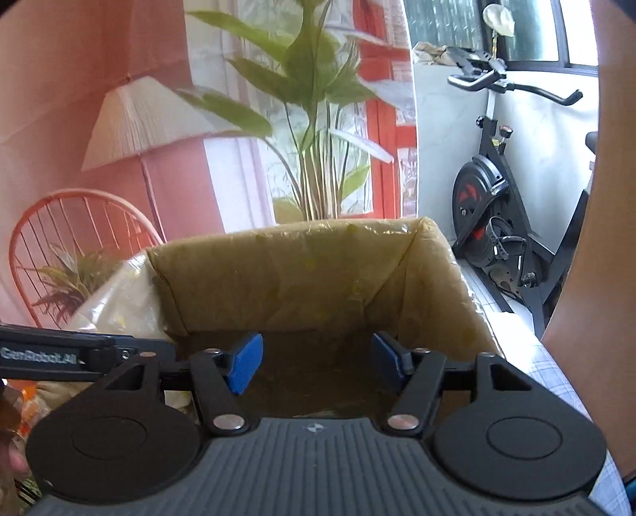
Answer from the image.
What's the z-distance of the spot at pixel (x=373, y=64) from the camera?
Roughly 42.7 cm.
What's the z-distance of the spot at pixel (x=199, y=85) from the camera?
Roughly 37.4 cm.
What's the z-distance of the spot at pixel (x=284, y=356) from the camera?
Roughly 32.8 cm.
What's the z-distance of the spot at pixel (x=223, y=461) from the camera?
Roughly 4.3 cm.
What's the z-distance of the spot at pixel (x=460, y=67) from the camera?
Roughly 86.5 cm.
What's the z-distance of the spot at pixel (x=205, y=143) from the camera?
Roughly 42.3 cm.
